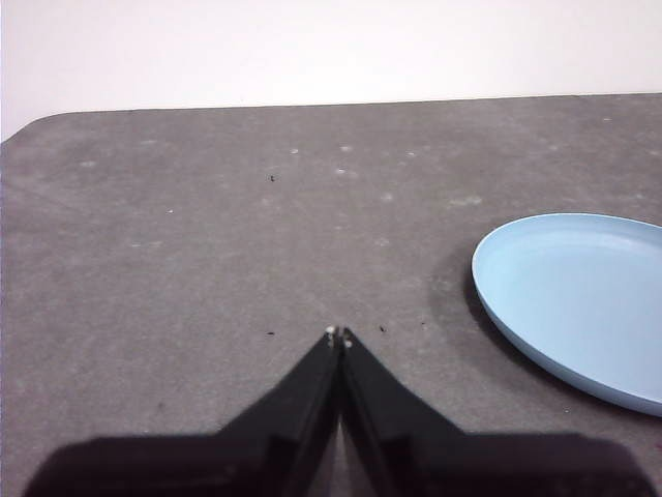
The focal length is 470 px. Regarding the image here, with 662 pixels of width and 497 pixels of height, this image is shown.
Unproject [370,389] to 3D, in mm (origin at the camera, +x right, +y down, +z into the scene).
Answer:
(6, 28, 94)

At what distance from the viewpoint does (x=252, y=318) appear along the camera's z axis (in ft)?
1.05

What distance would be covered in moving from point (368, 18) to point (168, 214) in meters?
0.45

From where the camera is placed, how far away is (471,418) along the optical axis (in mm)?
253

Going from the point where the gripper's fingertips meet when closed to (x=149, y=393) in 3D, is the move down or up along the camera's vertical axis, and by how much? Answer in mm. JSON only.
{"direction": "down", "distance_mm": 52}

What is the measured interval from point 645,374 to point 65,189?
526 millimetres

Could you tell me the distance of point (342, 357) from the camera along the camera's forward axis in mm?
110

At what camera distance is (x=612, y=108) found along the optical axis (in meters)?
0.73

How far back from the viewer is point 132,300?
0.34 metres

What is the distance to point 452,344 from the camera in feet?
0.98

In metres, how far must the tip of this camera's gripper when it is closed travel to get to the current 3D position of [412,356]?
0.18

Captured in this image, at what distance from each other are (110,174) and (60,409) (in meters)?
0.33

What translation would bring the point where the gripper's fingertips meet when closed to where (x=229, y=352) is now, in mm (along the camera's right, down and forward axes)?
(-69, 35, 169)

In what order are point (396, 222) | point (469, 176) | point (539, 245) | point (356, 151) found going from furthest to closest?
1. point (356, 151)
2. point (469, 176)
3. point (396, 222)
4. point (539, 245)

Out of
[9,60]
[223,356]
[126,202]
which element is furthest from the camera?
[9,60]

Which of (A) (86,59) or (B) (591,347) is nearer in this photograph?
(B) (591,347)

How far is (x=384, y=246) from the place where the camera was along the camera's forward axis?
39.9 centimetres

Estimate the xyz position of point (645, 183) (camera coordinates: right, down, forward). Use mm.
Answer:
(330, -71, 508)

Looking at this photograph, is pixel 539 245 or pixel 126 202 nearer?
pixel 539 245

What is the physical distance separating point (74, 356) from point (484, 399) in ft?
0.81

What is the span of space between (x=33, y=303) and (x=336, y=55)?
1.823 feet

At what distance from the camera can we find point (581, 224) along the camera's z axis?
0.39 m

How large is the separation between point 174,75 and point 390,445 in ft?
2.46

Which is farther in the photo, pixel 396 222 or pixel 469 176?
pixel 469 176

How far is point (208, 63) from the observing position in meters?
0.71

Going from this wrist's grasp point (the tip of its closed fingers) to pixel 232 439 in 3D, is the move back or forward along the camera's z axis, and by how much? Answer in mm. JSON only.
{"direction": "back", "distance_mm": 66}

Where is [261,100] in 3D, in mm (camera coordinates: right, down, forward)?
(-123, -235, 744)
